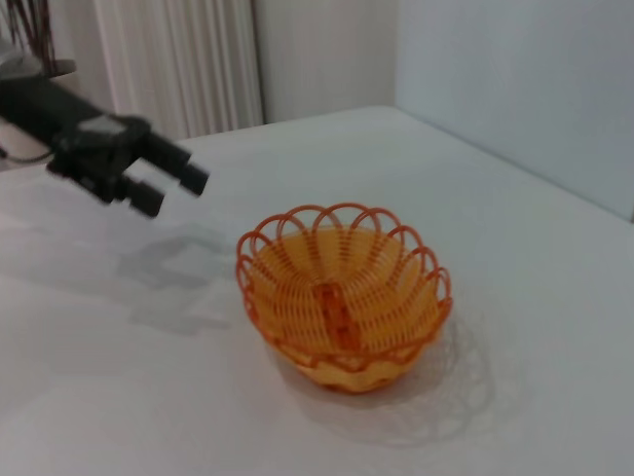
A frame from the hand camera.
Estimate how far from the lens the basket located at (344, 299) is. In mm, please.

Roughly 423mm.

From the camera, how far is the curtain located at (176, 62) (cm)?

The curtain located at (176, 62) sits about 165.0cm away.

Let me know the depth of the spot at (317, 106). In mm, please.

It's roughly 1413mm from the lens.

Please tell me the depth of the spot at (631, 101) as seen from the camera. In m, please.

I'd estimate 0.488m.

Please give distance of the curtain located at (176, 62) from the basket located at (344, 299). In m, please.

That's roughly 1.382m.

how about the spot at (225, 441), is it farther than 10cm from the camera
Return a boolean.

True

